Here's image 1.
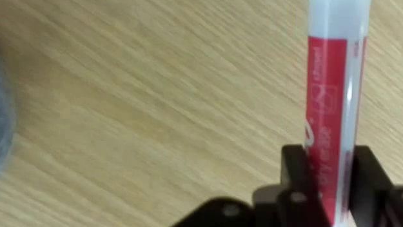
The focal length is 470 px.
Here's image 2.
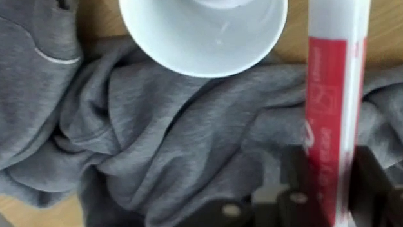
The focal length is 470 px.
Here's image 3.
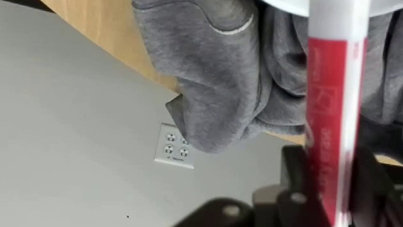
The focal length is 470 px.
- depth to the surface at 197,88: 404 mm
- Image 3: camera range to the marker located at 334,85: 141 mm
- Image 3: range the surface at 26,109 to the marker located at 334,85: 1424 mm
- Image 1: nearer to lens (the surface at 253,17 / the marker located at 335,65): The marker located at 335,65
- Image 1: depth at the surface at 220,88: 258 mm
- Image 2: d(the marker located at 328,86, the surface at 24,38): 301 mm
